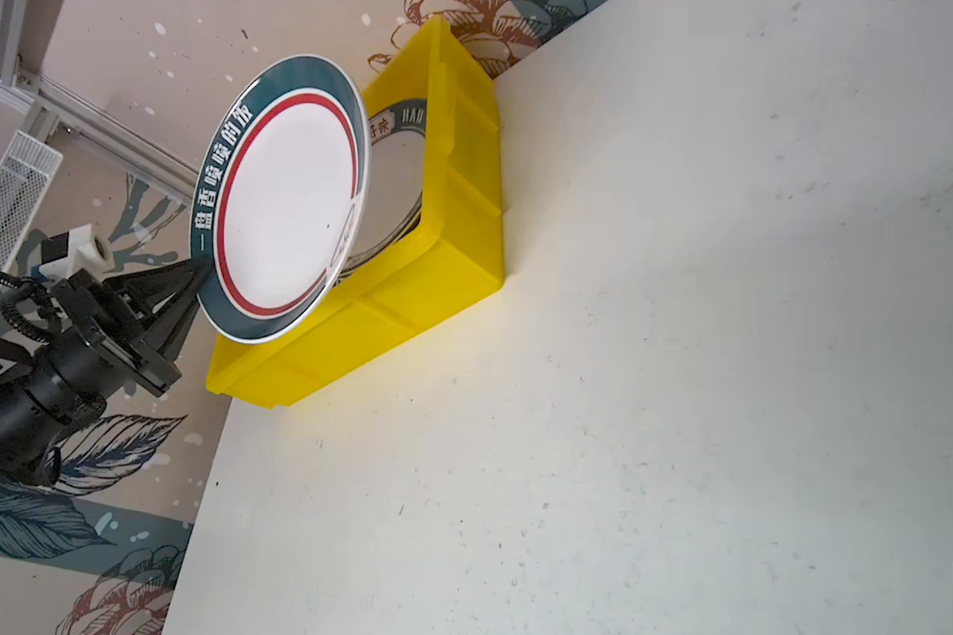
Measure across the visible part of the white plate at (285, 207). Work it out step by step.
Actual size ≈ 19.9 cm
Edges: (247, 343), (312, 55)
Size in pixels = √((312 − 247)² + (343 − 55)²) = 295 px
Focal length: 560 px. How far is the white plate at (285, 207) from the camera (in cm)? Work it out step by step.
Distance = focal length × actual size / size in pixels = 560 × 19.9 / 295 = 37.8 cm
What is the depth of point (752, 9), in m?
0.36
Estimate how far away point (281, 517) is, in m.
0.59
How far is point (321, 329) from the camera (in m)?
0.50
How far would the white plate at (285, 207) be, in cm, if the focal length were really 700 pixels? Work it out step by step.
Distance = focal length × actual size / size in pixels = 700 × 19.9 / 295 = 47.2 cm
